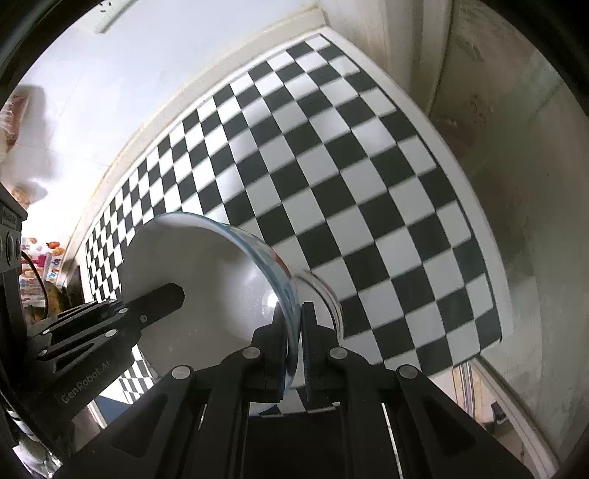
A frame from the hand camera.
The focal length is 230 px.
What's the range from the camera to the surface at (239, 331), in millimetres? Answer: 158
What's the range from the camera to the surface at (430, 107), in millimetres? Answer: 305
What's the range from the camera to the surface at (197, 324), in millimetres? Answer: 147
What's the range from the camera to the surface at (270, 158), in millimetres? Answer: 277
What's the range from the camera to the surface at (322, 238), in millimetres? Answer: 252
